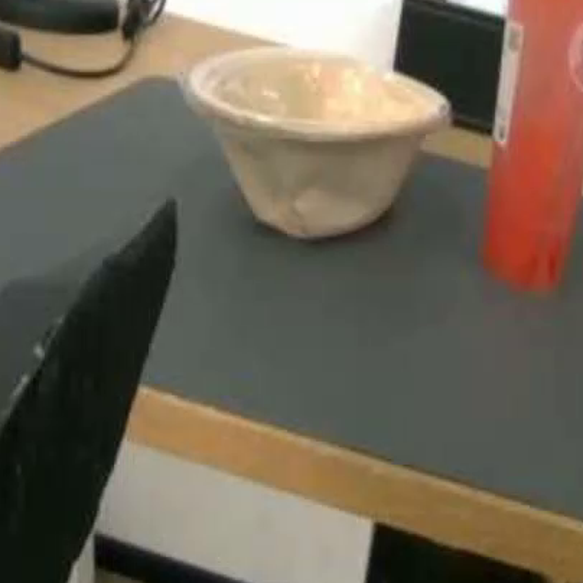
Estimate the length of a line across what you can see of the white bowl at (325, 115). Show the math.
Real span ≈ 13.8 cm
Opposite edges: (285, 47), (382, 213)
Apparent span = √((382 - 285)² + (213 - 47)²) = 192 px
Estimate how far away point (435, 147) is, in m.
0.671
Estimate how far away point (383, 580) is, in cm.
127.7
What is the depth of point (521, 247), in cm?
44.0
